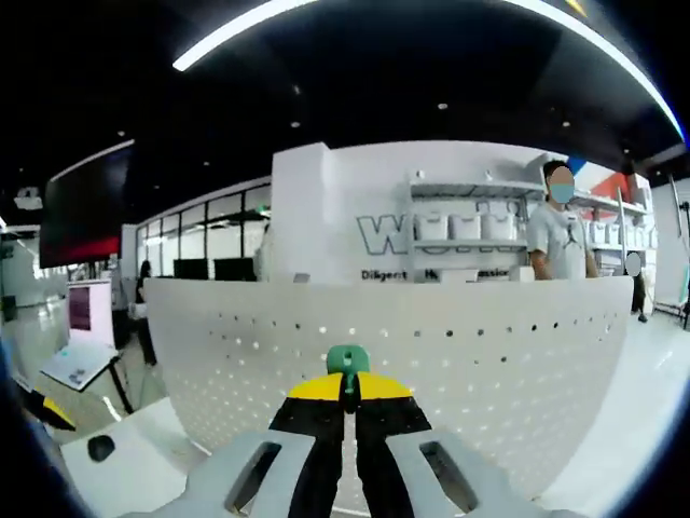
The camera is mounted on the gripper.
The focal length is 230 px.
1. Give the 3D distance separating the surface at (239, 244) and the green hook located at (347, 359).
around 414.3 centimetres
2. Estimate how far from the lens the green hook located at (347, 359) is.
around 12.1 centimetres
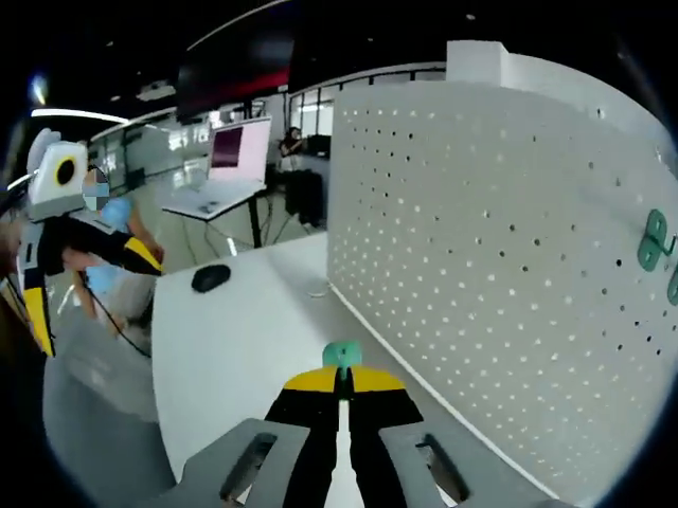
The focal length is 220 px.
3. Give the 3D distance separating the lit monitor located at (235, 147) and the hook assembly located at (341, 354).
around 83.3 centimetres
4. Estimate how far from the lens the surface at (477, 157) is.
around 15.4 centimetres
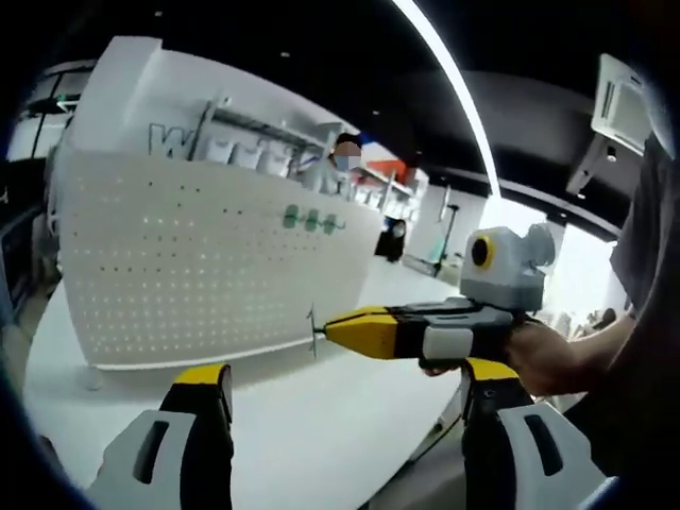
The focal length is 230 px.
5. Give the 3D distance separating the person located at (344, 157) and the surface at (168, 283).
around 157.8 centimetres
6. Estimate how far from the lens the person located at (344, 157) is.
around 160.1 centimetres
